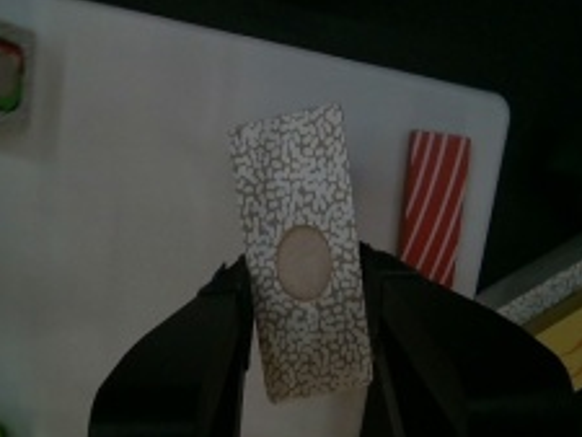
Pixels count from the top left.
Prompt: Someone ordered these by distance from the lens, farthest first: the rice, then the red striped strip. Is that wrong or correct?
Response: Wrong

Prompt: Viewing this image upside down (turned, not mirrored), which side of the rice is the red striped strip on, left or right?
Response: Left

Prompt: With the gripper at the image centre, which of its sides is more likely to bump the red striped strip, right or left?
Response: Right

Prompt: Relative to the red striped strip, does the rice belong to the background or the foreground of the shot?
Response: The foreground

